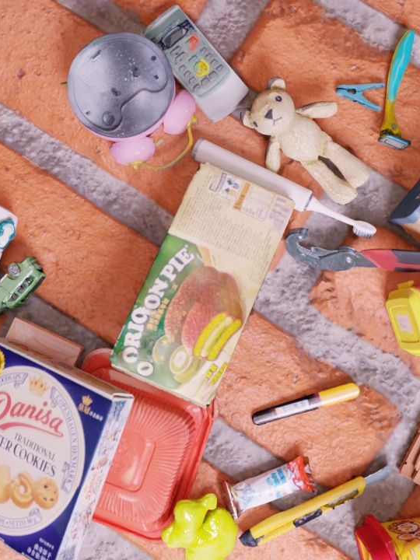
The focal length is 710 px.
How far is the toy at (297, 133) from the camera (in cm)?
78.1
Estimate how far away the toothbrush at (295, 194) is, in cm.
79.0
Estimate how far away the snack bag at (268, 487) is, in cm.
78.7
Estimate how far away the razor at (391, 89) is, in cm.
79.8
